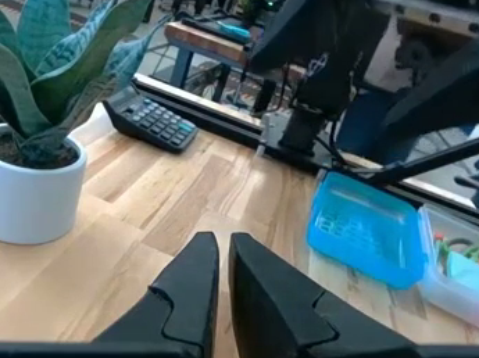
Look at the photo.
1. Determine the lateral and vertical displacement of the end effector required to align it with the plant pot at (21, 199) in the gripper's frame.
15.0 centimeters to the left / 8.8 centimeters down.
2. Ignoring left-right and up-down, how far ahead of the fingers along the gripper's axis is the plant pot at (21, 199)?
24.8 centimeters.
